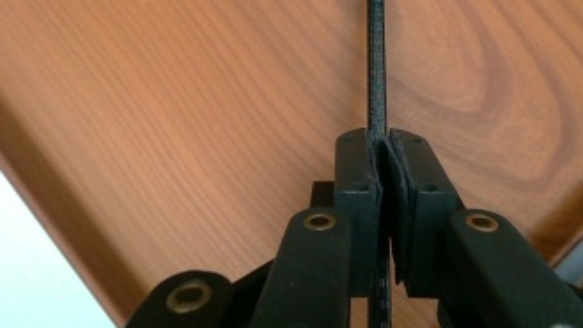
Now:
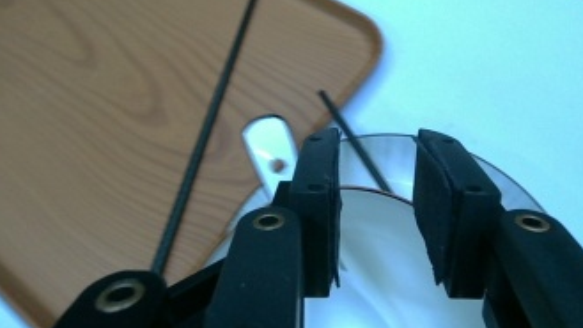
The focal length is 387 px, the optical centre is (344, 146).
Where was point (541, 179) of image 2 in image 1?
out of view
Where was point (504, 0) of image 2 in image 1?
out of view
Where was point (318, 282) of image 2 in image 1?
on the gripper
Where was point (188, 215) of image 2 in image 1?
hidden
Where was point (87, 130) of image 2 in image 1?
[251, 2]
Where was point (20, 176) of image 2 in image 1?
[128, 61]
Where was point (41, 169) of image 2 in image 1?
[166, 58]
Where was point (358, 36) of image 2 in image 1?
out of view
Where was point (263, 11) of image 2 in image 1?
out of view
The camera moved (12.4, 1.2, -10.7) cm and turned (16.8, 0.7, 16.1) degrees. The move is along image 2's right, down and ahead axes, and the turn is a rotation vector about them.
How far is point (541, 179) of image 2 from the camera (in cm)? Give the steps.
Match in image 1: out of view, so can't triangulate
Estimated depth: about 23.4 cm
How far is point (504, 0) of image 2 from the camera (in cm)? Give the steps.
Match in image 1: out of view, so can't triangulate
Estimated depth: about 30.3 cm
